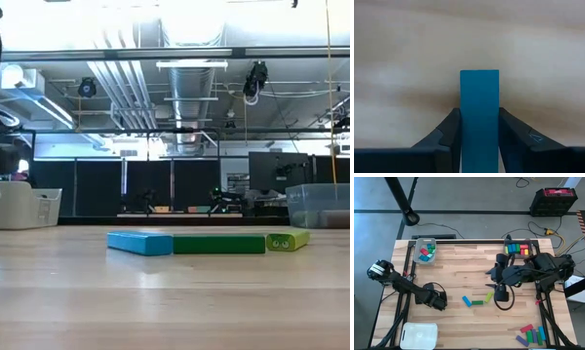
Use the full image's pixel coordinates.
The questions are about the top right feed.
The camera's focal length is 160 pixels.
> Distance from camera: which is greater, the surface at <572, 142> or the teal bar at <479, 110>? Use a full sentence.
Between the surface at <572, 142> and the teal bar at <479, 110>, the greater distance from the camera belongs to the surface at <572, 142>.
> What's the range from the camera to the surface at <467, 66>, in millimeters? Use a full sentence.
The range from the camera to the surface at <467, 66> is 106 mm.
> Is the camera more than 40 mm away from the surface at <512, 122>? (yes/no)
Yes.
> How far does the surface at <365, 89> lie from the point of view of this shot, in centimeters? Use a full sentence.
From where the picture was taken, the surface at <365, 89> is about 11.1 cm away.
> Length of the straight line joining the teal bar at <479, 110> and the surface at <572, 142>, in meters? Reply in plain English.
Straight-line distance, the teal bar at <479, 110> to the surface at <572, 142>: 0.075 m.
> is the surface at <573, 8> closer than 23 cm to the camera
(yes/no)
Yes.
